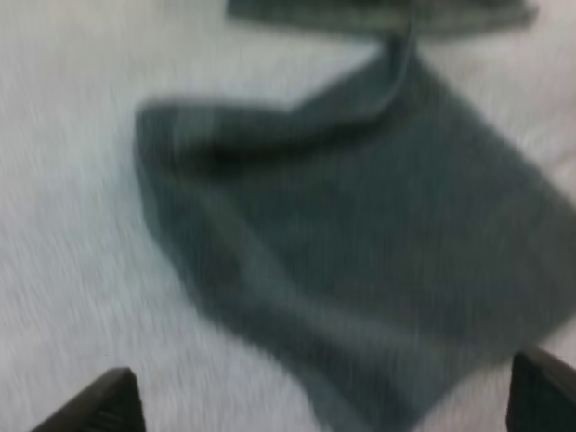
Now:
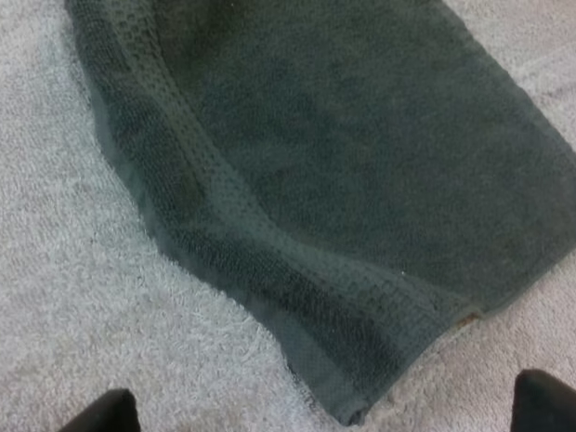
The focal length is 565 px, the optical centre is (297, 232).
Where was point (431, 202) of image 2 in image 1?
[446, 266]
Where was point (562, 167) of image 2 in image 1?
[571, 228]
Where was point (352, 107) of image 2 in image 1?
[369, 182]
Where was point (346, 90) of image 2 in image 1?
[362, 168]
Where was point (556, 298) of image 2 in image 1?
[570, 354]
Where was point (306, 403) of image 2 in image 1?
out of view
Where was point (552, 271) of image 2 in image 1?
[565, 329]
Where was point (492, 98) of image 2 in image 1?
[500, 166]
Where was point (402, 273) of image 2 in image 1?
[421, 335]
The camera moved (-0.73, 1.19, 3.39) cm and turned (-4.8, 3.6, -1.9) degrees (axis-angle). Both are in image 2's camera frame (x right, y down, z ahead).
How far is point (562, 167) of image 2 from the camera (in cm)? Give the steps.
In image 1: (571, 228)
Lens distortion: small
Corrected for the turn = (571, 228) rotated by (4.8, -3.6, 1.9) degrees = (530, 190)
Shift in x = 530 − 562 = -32 px
Pixels from centre = 530 − 297 = 233 px
Depth = (focal length × move right − pixels from centre × move ahead) ÷ shift = (565 × (-0.73) − 233 × 3.39) ÷ (-32) = (-412.45 − 789.87) ÷ (-32) = -1202.32 ÷ (-32) = 37.6 cm
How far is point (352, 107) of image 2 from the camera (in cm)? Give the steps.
In image 1: (369, 182)
Lens distortion: small
Corrected for the turn = (369, 182) rotated by (4.8, -3.6, 1.9) degrees = (336, 136)
Shift in y = 136 − 107 = 29 px
Pixels from centre = 136 − 232 = -96 px
Depth = (focal length × move down − pixels from centre × move ahead) ÷ shift = (565 × 1.19 − (-96) × 3.39) ÷ 29 = (672.35 − (-325.44)) ÷ 29 = 997.79 ÷ 29 = 34.4 cm
